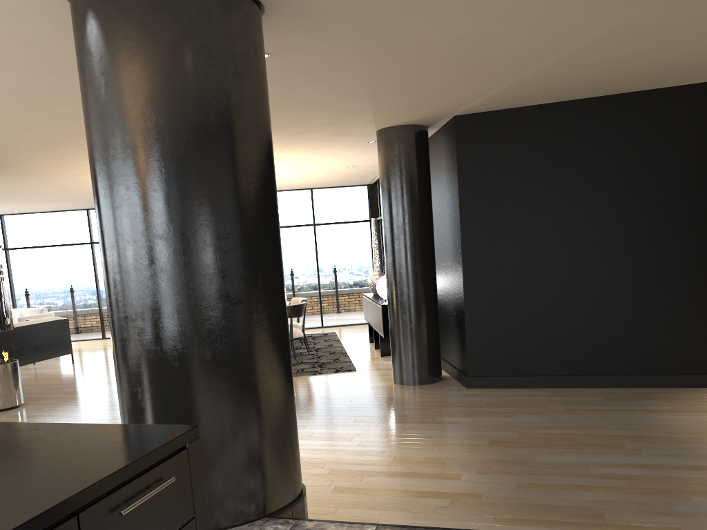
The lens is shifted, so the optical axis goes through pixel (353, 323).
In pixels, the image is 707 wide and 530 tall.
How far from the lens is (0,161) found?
6.65 meters

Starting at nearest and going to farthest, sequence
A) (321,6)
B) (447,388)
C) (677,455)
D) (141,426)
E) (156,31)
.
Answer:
(141,426) → (156,31) → (321,6) → (677,455) → (447,388)

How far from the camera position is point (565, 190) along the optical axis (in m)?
5.77

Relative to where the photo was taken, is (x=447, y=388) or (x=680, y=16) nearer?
(x=680, y=16)

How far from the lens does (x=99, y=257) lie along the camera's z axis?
41.9 feet

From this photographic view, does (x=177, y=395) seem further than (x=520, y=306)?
No

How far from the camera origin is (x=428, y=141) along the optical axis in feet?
21.2

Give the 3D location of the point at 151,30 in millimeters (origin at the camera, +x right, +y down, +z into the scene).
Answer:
(-871, -1263, 2630)

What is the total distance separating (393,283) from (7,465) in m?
5.32

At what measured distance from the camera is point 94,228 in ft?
41.6

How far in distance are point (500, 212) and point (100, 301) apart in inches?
382

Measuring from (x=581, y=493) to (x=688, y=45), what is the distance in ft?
10.3

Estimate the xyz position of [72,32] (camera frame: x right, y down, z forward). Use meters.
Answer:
(-1.47, -1.52, 3.18)

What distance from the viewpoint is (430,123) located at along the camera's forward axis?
6.31 meters

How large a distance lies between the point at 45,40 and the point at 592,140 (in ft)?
14.9

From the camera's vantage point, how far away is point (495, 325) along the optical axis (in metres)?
6.13

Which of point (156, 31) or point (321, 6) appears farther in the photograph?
point (321, 6)

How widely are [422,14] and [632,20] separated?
134 centimetres

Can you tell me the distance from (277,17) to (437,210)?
4.05 m

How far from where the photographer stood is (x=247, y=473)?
2967 mm

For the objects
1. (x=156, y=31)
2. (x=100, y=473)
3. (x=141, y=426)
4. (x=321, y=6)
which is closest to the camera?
(x=100, y=473)

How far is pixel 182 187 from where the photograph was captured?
273cm

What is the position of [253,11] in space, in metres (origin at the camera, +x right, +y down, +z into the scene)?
(-0.48, -1.49, 2.92)
